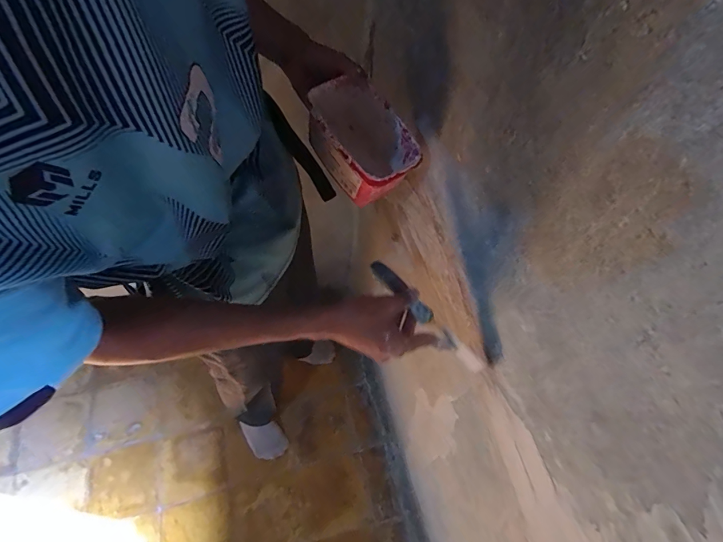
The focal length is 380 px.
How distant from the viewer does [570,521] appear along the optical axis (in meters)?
0.38

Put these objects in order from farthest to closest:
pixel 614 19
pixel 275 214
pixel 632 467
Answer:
pixel 275 214 → pixel 632 467 → pixel 614 19

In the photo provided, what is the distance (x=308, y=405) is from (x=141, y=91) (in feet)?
3.84

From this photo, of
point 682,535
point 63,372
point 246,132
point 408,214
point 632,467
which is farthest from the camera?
point 408,214

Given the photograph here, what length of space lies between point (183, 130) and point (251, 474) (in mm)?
1173

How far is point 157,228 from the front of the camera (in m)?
0.33

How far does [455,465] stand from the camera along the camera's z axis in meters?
0.71

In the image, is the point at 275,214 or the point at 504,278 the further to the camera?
the point at 275,214

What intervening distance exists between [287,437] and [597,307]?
3.709 ft

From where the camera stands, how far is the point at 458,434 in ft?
2.17

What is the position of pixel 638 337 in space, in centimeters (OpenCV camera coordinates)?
(18.8, 4.5, 26.1)

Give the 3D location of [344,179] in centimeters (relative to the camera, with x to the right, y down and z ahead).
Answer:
(-2.3, -12.5, 52.3)

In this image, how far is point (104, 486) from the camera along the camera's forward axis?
1.12 metres

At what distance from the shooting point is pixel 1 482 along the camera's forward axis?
1.12 m

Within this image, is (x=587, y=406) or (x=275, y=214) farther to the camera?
(x=275, y=214)

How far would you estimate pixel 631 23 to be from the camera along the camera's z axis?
0.22 metres

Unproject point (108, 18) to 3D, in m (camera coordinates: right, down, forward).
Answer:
(-0.135, -0.135, 0.204)

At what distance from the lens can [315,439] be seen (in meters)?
1.23

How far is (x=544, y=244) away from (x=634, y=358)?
111mm

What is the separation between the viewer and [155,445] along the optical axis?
118.4 cm

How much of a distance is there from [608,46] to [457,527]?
857 millimetres

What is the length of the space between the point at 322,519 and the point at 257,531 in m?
0.19

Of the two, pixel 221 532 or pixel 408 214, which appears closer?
pixel 408 214
